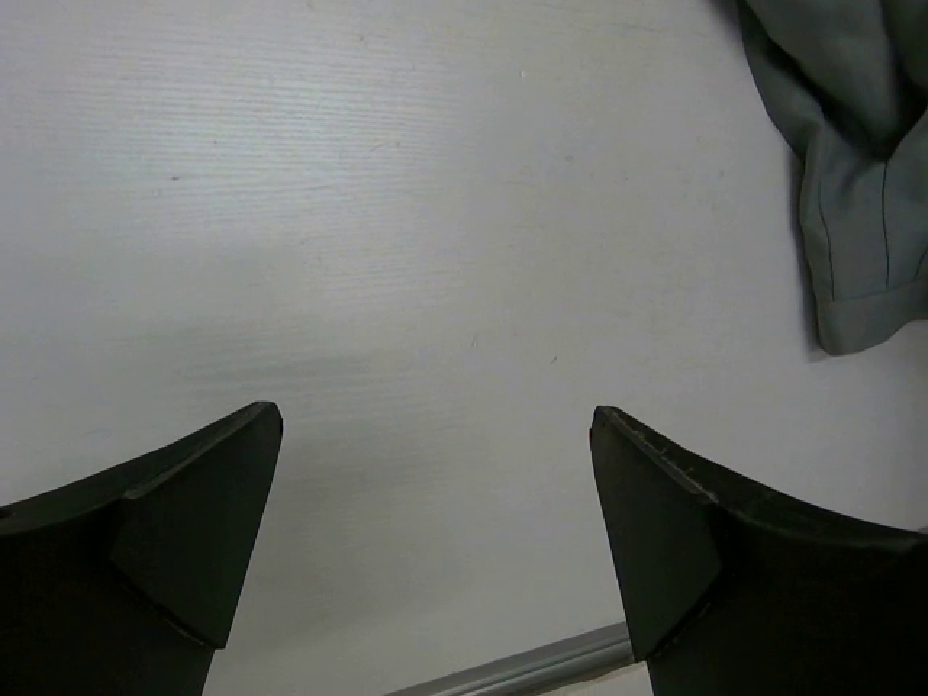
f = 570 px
<question>Printing this photo line by line beginning at the top, would the clothing at 856,190 start printing later than the rail at 522,669?</question>
<answer>No</answer>
<question>Quick one: tapping the rail at 522,669 to move it farther from the clothing at 856,190. left or right side, as seen in the image?</question>
<answer>Right</answer>
<question>Without any mirroring error, which side of the gripper does the rail at 522,669 show up on in the camera image, left or right?</question>
<answer>Right</answer>
